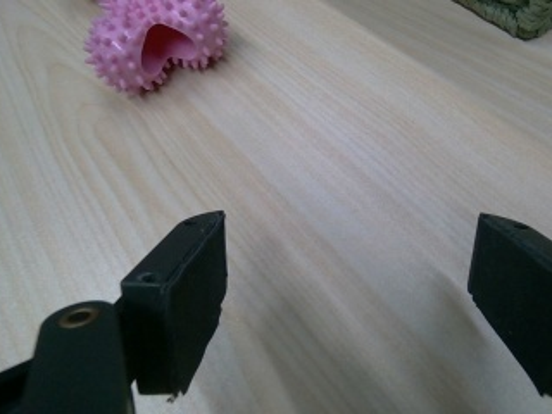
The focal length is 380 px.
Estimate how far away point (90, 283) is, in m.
0.128
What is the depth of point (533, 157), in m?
0.135
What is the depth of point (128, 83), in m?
0.152
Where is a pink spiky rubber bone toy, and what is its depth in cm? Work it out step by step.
Location: (149, 33)
Edge pixels: (85, 46), (223, 46)
Span in the image = 223 - 85 = 138 px
Physical span ~ 5.4 cm
Depth = focal length * physical span / span in the image = 380 * 5.4 / 138 = 14.9 cm
